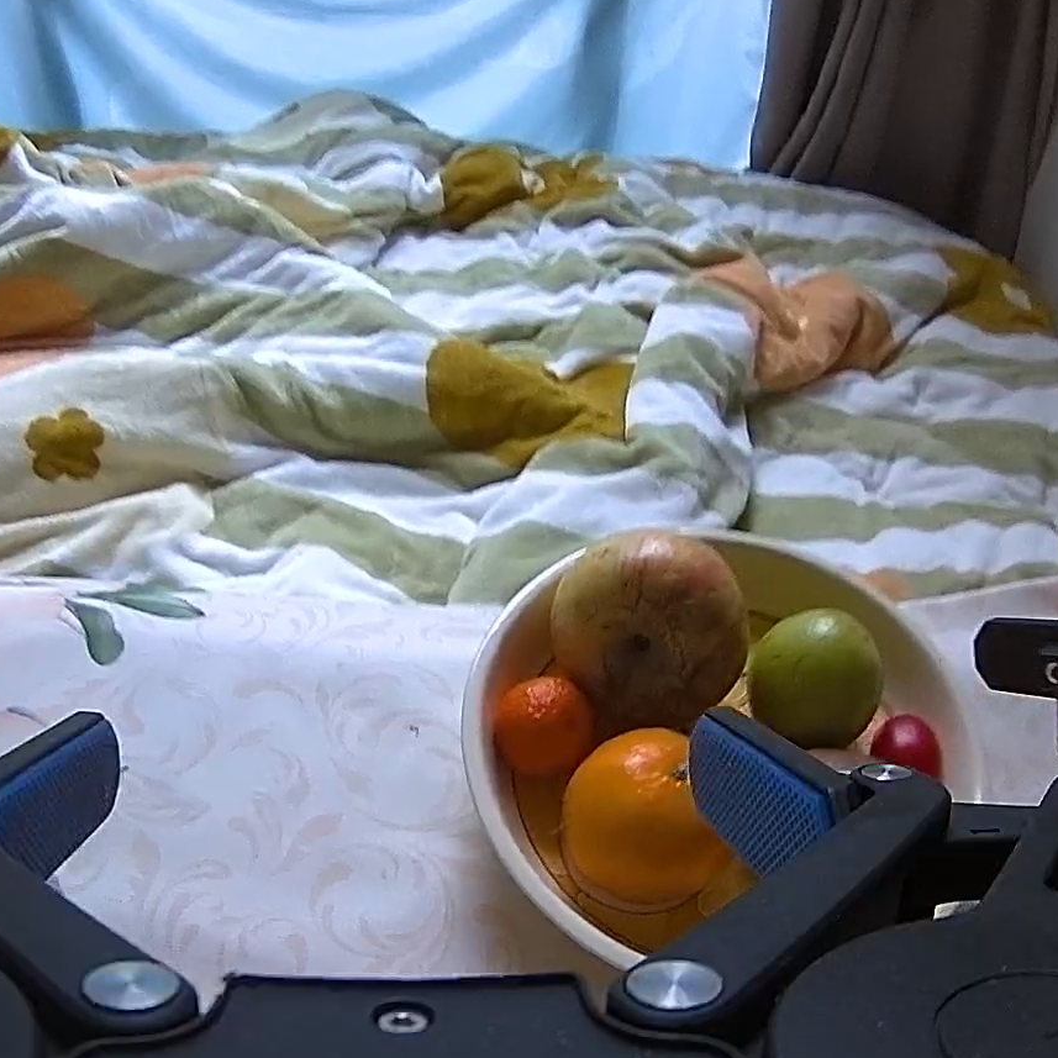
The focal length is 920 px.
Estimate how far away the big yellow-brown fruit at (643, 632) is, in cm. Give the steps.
True span ≈ 6.8 cm
Opposite edges: (551, 635), (747, 629)
Span in pixels = √((747 - 551)² + (635 - 629)²) = 196 px
Distance from the camera = focal length · true span / span in pixels = 920 · 6.8 / 196 = 31.9 cm
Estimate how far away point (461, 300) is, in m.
0.912
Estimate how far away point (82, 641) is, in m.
0.365
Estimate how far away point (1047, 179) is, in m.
1.042
